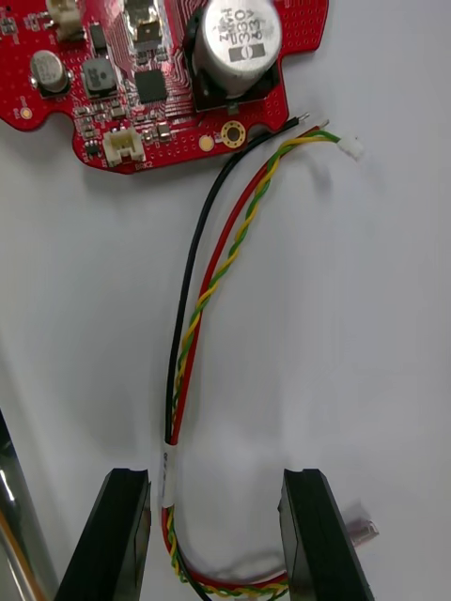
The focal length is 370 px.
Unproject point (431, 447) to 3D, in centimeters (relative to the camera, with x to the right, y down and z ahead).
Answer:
(7.0, 4.8, 12.0)

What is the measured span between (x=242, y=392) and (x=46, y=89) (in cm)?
9.1

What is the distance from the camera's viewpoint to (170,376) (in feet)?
0.350

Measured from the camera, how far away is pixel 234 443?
11.7 cm

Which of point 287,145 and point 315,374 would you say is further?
point 315,374

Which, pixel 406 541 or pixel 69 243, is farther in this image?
pixel 406 541

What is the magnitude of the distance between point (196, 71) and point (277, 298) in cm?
5.9

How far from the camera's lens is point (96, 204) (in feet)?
0.319

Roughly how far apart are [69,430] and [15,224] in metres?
0.063

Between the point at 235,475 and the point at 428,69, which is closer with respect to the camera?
the point at 428,69

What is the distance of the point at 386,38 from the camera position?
90 mm

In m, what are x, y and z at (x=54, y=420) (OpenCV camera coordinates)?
(-0.049, 0.037, 0.112)

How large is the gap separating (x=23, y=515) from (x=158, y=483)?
0.145 ft

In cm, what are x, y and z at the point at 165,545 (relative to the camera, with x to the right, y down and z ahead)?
(-1.8, 8.3, 12.5)

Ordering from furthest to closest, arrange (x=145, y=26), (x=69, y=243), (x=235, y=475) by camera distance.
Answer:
(x=235, y=475) > (x=69, y=243) > (x=145, y=26)

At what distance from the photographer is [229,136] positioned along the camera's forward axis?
8.8 cm

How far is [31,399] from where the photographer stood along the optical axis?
0.110 meters

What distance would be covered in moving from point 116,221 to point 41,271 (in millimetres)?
25

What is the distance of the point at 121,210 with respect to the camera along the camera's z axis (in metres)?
0.098

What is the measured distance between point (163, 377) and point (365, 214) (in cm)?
7.4

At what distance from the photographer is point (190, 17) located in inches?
3.16

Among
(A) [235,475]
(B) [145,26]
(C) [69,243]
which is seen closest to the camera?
(B) [145,26]

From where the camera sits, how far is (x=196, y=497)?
12.1 cm
